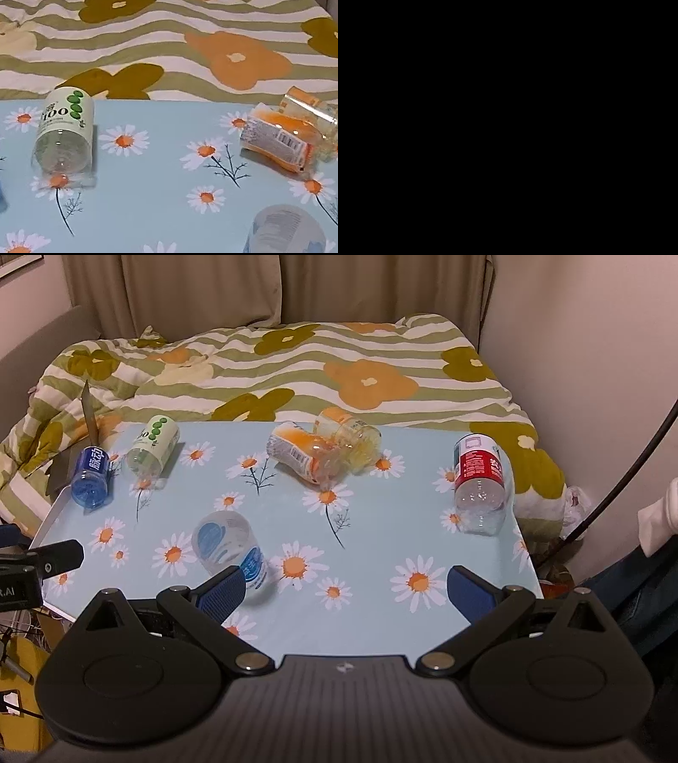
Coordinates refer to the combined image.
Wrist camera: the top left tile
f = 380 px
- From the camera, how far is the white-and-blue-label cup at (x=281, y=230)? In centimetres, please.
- 28.0 cm
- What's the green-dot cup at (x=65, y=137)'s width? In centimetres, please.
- 6.0 cm
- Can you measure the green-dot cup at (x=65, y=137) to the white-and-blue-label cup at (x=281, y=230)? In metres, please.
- 0.233 m
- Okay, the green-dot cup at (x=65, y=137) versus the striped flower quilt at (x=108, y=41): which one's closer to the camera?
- The green-dot cup
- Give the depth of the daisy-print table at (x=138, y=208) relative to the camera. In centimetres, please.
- 38.3 cm
